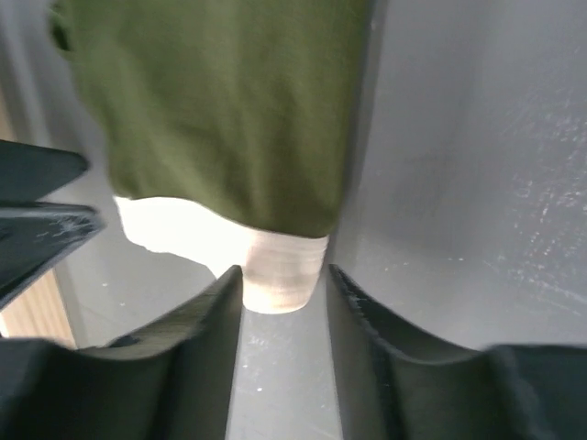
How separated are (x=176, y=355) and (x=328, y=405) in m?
0.191

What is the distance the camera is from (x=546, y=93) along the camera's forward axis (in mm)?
114

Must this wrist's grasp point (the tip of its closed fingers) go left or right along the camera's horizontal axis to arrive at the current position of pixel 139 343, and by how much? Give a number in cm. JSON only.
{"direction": "left", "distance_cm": 2.7}

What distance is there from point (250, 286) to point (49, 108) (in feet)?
0.612

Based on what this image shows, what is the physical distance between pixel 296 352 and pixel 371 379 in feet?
0.533

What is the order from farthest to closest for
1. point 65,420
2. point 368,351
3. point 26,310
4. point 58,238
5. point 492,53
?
point 26,310 > point 58,238 > point 492,53 > point 368,351 > point 65,420

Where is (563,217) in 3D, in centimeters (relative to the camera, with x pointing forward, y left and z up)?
(12.6, -9.6, 0.2)

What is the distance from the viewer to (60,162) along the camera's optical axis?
22.4 centimetres

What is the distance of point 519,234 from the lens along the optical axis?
0.135 metres

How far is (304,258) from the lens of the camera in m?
0.158

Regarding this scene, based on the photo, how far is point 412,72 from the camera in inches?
5.08

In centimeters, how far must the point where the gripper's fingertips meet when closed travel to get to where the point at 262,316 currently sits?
8.0

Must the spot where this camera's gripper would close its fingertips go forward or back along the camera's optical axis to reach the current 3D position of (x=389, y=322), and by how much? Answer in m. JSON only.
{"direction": "back", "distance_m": 0.061}

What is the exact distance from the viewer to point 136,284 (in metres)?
0.267

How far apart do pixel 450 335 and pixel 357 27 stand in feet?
0.451

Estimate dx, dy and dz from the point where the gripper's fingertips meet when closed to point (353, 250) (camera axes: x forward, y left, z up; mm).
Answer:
(21, -32, 7)

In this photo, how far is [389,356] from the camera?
0.062 m

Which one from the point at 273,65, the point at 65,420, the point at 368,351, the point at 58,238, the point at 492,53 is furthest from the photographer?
the point at 58,238

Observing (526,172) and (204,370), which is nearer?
(204,370)

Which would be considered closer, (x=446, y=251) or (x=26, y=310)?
(x=446, y=251)

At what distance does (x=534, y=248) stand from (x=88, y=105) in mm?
217

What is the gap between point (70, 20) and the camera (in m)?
0.165

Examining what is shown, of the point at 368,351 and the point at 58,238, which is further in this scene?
the point at 58,238

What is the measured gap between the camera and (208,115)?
15.6 cm

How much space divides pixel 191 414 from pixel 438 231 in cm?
11.9

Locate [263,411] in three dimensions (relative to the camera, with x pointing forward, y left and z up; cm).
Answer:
(26.0, 2.2, -13.7)

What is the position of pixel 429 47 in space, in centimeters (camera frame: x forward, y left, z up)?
(12.3, -4.7, 6.1)
